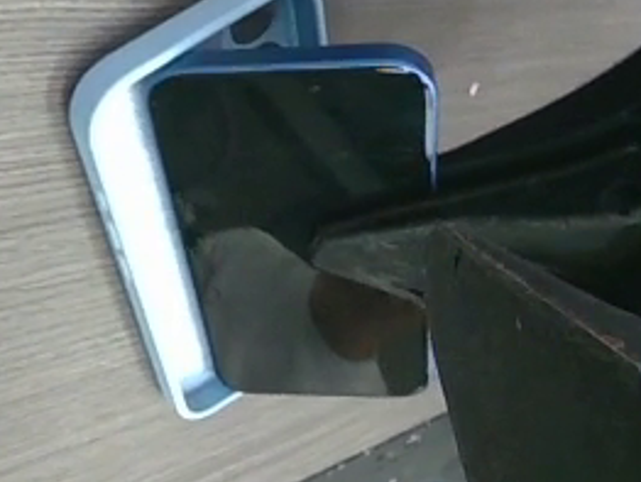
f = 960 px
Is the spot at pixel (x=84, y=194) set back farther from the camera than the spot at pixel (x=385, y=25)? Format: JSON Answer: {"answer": false}
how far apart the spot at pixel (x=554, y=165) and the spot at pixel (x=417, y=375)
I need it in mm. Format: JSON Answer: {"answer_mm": 88}
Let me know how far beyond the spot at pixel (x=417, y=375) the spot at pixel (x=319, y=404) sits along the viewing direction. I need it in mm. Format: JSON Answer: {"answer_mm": 110}
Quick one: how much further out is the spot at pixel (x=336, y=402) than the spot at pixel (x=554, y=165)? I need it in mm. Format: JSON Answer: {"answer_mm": 181}
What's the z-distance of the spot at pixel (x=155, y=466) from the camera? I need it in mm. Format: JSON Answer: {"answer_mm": 350}
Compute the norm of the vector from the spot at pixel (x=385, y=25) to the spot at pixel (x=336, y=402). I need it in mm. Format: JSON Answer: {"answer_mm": 183}
